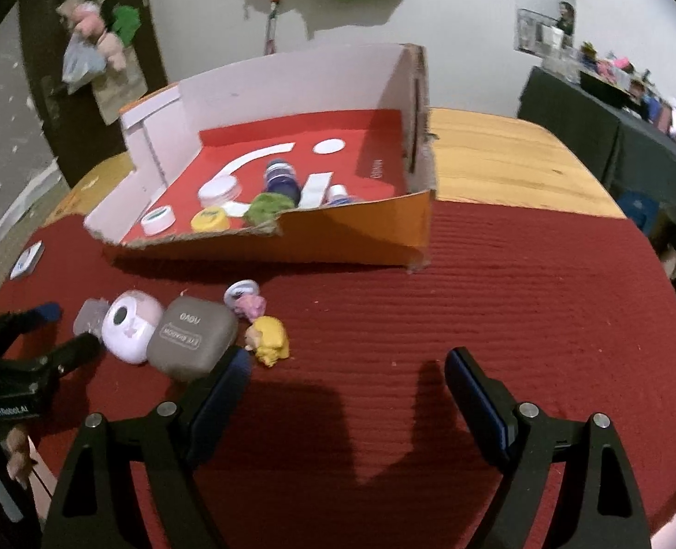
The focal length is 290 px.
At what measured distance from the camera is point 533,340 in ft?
0.41

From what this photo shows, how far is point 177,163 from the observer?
0.959 feet

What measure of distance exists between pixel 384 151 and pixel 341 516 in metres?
0.28

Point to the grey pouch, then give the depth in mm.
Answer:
(192, 338), 130 mm

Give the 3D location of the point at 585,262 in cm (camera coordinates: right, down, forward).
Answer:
(18.2, -0.9, 15.2)

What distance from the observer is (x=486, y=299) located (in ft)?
0.48

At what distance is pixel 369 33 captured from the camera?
34.53 inches

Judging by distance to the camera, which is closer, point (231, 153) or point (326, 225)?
point (326, 225)

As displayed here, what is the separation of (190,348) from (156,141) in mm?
259

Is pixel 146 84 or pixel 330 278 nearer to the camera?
pixel 330 278

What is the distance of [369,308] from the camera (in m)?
0.15

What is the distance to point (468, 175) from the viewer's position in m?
0.24

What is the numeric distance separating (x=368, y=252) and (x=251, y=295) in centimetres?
6.7

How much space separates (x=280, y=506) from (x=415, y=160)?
245mm

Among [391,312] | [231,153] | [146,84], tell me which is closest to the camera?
[391,312]

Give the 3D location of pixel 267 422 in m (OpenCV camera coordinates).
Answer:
(-0.033, 0.069, 0.117)

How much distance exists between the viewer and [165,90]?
0.786 ft

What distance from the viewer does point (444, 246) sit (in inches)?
6.93
